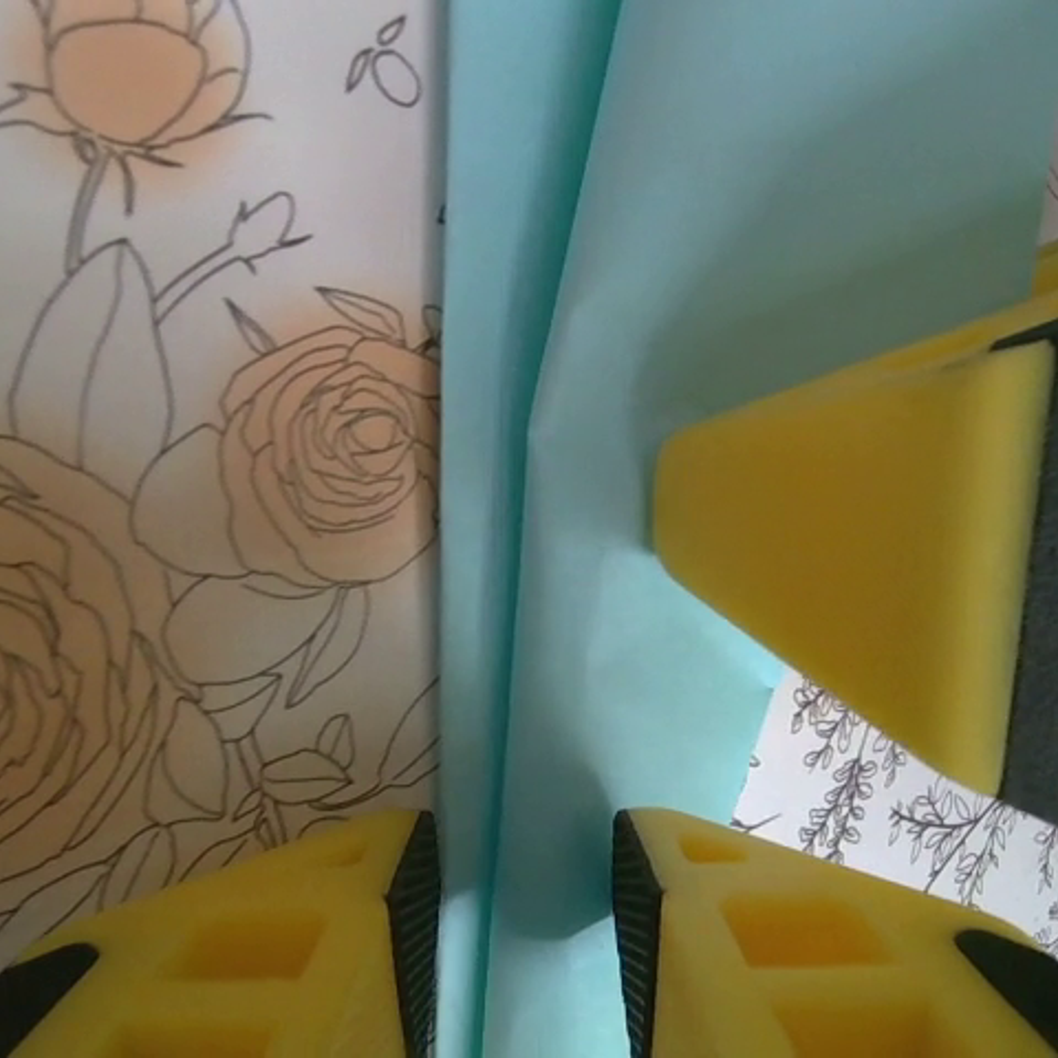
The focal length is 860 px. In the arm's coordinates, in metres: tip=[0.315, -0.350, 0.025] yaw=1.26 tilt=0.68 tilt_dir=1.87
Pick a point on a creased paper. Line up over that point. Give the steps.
Creased paper: pixel (790, 265)
Spot straight below the gripper: (505, 831)
Offset right in the image ≈ 0.029 m
Offset up in the image ≈ 0.063 m
Image right, in the arm's axes = (cos(yaw), sin(yaw)) = (cos(1.26), sin(1.26)) = (0.306, 0.952)
Image up, in the arm's axes = (-sin(yaw), cos(yaw)) = (-0.952, 0.306)
Move = offset right × image right + offset up × image up = 0.029 × (0.306, 0.952) + 0.063 × (-0.952, 0.306) = (-0.051, 0.047) m
Goal = tip + move = (0.315, -0.350) + (-0.051, 0.047) = (0.264, -0.303) m
Length of the move = √((-0.051)² + 0.047²) = 0.069 m
Lined up before moving (within 0.02 m)? 0.069 ≥ 0.02, so no
